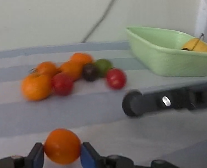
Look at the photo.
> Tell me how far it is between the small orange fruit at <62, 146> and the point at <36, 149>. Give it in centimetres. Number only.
2.1
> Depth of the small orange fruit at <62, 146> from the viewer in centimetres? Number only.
13.8
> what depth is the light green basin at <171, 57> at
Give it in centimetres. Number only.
32.3
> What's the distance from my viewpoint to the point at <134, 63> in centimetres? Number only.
39.5
